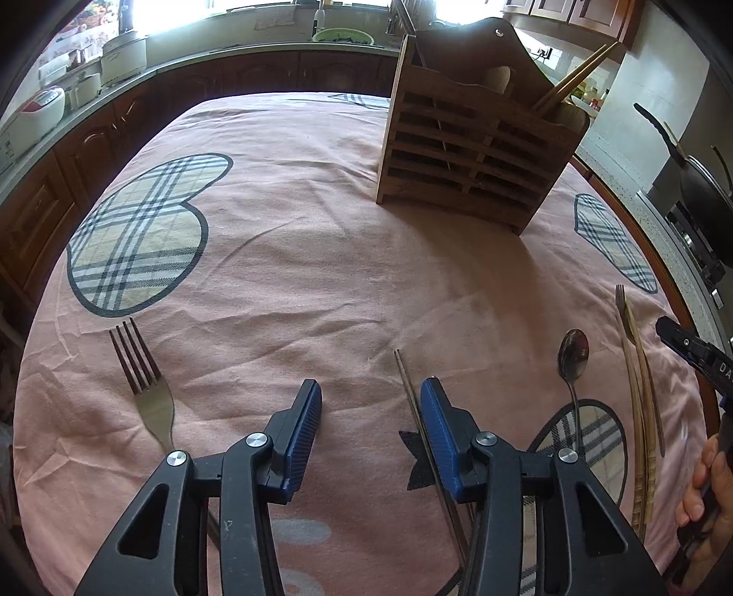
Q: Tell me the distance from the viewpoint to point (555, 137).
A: ~15cm
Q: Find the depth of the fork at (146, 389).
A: ~11cm
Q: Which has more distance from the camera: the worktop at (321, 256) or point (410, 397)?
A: The worktop at (321, 256)
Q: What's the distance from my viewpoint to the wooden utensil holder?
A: ~17cm
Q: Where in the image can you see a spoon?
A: (573, 361)
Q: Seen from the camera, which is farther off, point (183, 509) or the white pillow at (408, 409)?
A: This photo doesn't show any white pillow.
